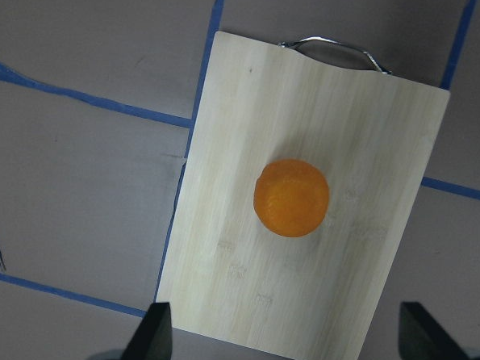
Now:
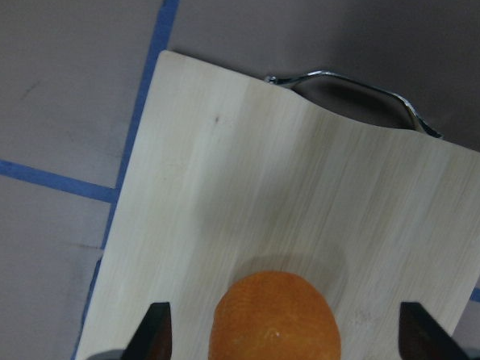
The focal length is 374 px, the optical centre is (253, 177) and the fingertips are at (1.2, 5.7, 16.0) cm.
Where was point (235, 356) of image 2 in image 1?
[268, 191]
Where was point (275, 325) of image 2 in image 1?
[289, 175]
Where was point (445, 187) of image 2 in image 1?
[397, 106]
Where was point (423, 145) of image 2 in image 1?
[380, 79]
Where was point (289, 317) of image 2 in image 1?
[297, 171]
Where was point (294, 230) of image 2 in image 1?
[302, 137]
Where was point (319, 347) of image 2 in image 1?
[313, 185]
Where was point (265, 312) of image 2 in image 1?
[283, 170]
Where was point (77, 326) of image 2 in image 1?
[171, 206]
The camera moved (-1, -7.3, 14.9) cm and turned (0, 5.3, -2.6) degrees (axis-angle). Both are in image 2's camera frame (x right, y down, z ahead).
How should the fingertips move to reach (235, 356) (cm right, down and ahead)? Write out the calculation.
Match in image 1: (268, 191)
Lens distortion: small
Corrected for the turn = (268, 191) rotated by (0, -5.3, 2.6) degrees = (233, 191)
Disparity in y = 191 − 356 = -165 px
Pixels from centre = 191 − 177 = 14 px
Depth = (focal length × move down − pixels from centre × move ahead) ÷ disparity = (374 × (-7.3) − 14 × 14.9) ÷ (-165) = (-2730.2 − 208.6) ÷ (-165) = -2938.8 ÷ (-165) = 17.8 cm
Right of the camera = (x − centre x) × depth ÷ focal length = (235 − 253) × 17.8 ÷ 374 = -0.9 cm
Down from the camera = (y − centre y) × depth ÷ focal length = (356 − 177) × 17.8 ÷ 374 = 8.5 cm
From the fingertips = (right, down, depth) − fingertips = (-0.9, 8.5, 17.8) − (1.2, 5.7, 16.0) = (-2.1, 2.8, 1.8) cm
If I closed now, would that point be between the fingertips? no
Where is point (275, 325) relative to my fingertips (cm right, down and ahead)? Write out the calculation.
Match in image 1: (289, 175)
Lens distortion: small
Corrected for the turn = (289, 175) rotated by (0, -5.3, 2.6) degrees = (254, 176)
Disparity in y = 176 − 325 = -149 px
Pixels from centre = 176 − 177 = -1 px
Depth = (focal length × move down − pixels from centre × move ahead) ÷ disparity = (374 × (-7.3) − (-1) × 14.9) ÷ (-149) = (-2730.2 − (-14.9)) ÷ (-149) = -2715.3 ÷ (-149) = 18.2 cm
Right of the camera = (x − centre x) × depth ÷ focal length = (275 − 253) × 18.2 ÷ 374 = 1.1 cm
Down from the camera = (y − centre y) × depth ÷ focal length = (325 − 177) × 18.2 ÷ 374 = 7.2 cm
From the fingertips = (right, down, depth) − fingertips = (1.1, 7.2, 18.2) − (1.2, 5.7, 16.0) = (-0.1, 1.5, 2.2) cm
If I closed now, would that point be between the fingertips? no
